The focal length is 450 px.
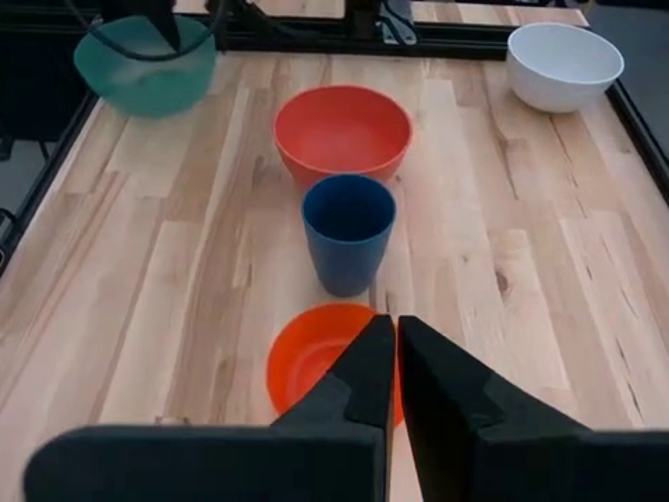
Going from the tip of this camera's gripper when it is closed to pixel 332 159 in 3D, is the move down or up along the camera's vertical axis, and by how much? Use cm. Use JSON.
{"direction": "up", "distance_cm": 12.9}

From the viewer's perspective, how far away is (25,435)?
361mm

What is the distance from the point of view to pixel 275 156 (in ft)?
1.84

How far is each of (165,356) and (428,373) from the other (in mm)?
372

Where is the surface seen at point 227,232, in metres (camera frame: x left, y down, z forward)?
(0.114, -0.020, 0.489)

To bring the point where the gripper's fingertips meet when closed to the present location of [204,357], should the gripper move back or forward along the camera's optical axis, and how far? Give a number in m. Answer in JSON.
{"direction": "forward", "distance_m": 0.294}

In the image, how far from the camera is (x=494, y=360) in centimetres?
40.3

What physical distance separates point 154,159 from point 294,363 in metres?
0.32

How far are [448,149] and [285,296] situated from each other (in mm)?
292

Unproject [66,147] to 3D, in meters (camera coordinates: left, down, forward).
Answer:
(0.330, -0.128, 0.566)

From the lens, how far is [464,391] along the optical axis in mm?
67

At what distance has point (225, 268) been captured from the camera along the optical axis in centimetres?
46.0

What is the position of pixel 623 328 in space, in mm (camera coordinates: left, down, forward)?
(-279, 75, 423)

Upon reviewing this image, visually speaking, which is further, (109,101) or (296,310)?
(109,101)

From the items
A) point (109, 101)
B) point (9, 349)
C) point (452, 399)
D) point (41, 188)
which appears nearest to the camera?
point (452, 399)

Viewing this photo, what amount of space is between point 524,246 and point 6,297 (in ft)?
1.71

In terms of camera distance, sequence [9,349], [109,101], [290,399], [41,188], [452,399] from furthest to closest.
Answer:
[109,101], [41,188], [9,349], [290,399], [452,399]

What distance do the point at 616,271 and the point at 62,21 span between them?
0.85m

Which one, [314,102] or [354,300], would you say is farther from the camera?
[314,102]

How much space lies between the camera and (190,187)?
52.7 centimetres

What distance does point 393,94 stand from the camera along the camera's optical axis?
2.124 feet

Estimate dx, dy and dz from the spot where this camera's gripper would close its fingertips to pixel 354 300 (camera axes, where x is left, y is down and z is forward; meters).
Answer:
(-0.006, 0.029, 0.330)

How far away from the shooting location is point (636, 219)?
0.51 meters

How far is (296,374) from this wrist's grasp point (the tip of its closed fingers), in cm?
29.9

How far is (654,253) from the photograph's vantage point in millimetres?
480

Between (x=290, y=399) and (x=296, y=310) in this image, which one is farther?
(x=296, y=310)

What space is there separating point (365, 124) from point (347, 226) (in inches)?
6.92
